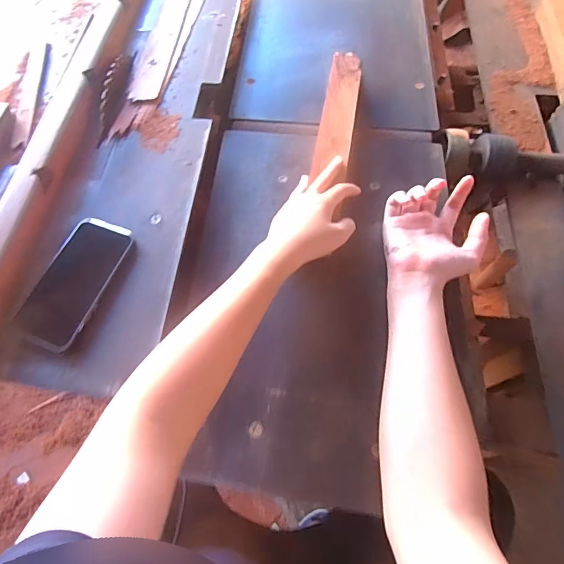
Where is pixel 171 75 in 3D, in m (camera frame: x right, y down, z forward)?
(-0.181, -0.328, 0.616)

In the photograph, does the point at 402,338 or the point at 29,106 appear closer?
the point at 402,338

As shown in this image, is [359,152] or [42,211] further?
[359,152]

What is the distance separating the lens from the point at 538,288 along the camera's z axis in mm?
608

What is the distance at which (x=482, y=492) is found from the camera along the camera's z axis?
385 mm

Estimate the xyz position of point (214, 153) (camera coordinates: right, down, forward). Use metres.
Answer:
(-0.108, -0.197, 0.609)

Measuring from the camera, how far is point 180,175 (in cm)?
52.8

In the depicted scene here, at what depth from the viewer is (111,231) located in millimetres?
475

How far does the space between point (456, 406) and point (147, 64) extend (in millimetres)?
641

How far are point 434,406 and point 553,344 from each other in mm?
266

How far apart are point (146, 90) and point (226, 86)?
5.66 inches

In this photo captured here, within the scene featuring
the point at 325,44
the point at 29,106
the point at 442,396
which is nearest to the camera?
the point at 442,396

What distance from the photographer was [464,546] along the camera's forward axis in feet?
1.121

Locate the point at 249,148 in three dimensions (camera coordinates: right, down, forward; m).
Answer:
(-0.056, -0.203, 0.614)

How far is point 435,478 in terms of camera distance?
0.378 m

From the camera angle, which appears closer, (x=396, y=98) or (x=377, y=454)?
(x=377, y=454)

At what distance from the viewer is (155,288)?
452mm

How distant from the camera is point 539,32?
84.6cm

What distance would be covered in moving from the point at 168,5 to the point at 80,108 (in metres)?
0.322

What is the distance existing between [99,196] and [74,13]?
18.07 inches

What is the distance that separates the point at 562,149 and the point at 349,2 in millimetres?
452

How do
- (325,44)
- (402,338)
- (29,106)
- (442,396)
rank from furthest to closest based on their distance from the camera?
(325,44)
(29,106)
(402,338)
(442,396)

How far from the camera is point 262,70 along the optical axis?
698 mm
